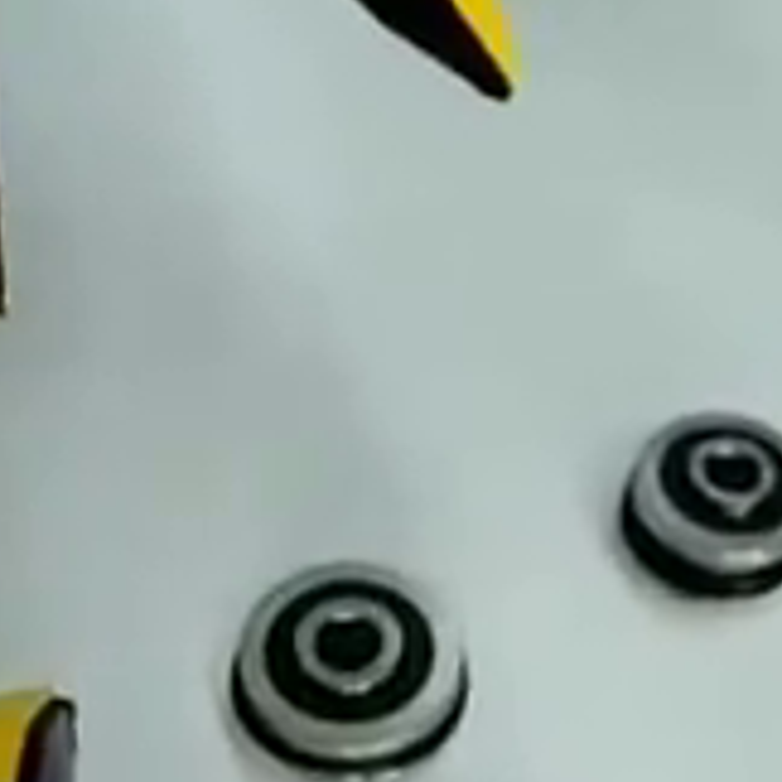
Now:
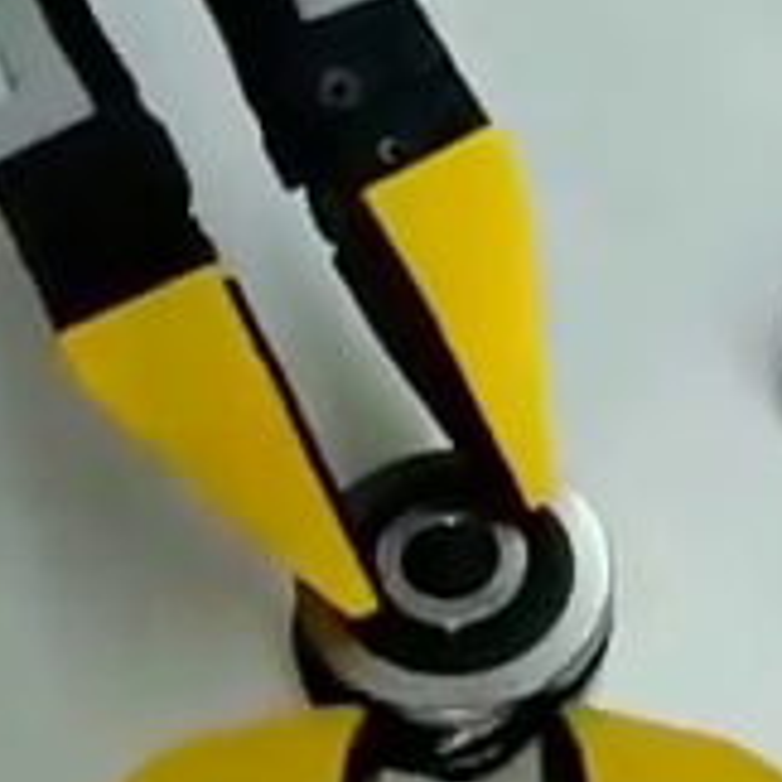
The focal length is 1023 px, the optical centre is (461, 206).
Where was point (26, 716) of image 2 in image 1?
hidden
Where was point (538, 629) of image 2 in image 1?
[403, 700]
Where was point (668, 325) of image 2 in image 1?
[524, 473]
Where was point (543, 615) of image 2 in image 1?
[408, 690]
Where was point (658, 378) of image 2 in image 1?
[513, 516]
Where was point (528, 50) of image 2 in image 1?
[432, 216]
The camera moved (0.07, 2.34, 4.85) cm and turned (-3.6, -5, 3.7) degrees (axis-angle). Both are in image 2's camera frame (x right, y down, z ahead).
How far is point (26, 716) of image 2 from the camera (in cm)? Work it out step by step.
In image 1: hidden, so can't triangulate
Depth ≈ 12.8 cm
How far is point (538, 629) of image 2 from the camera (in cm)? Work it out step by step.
In image 1: (403, 700)
Lens distortion: too large to triangulate
Depth ≈ 11.9 cm
